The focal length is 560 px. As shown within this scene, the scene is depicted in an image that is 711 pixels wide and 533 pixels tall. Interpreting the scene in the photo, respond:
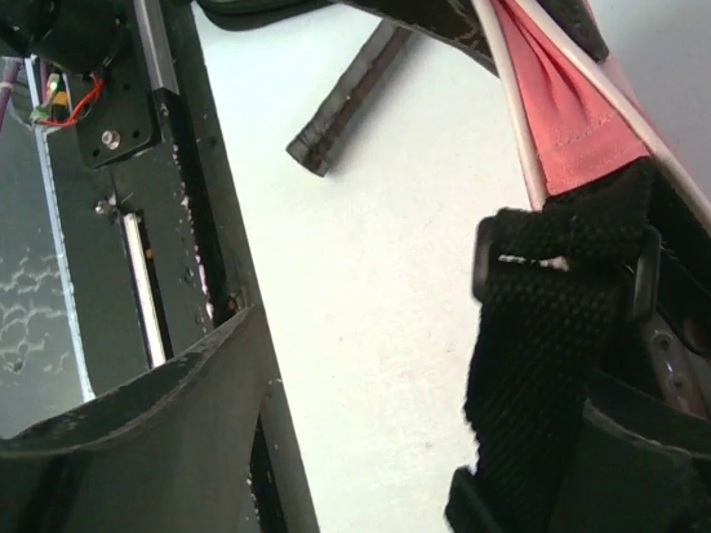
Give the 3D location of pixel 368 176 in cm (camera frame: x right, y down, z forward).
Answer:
(0.9, -6.0, 37.0)

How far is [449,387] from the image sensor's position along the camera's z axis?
0.343 metres

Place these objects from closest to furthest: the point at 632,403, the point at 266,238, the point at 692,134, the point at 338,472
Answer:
the point at 632,403
the point at 692,134
the point at 338,472
the point at 266,238

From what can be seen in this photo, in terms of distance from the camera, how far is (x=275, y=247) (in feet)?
1.287

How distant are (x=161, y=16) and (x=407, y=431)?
1.200ft

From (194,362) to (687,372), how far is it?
86 mm

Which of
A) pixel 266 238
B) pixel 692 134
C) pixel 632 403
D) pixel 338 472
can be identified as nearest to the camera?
pixel 632 403

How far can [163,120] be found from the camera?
0.429 metres

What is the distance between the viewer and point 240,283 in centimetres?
40.8

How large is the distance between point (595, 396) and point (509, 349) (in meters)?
0.015

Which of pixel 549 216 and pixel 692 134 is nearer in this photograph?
pixel 549 216

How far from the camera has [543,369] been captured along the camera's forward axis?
0.087 metres

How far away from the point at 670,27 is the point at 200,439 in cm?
34.3

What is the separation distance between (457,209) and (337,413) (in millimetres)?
154

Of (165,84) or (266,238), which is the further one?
(165,84)

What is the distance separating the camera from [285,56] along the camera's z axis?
398mm

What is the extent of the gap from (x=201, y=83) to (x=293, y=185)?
0.387 feet

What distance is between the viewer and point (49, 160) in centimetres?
46.5

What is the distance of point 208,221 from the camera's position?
417 mm

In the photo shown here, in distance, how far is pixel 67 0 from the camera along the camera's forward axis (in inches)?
15.35

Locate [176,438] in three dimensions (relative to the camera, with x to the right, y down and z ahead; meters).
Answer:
(-0.026, 0.025, 0.083)

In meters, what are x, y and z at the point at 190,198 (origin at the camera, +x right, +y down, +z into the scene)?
(-0.123, -0.051, 0.420)

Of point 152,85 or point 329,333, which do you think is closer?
point 329,333
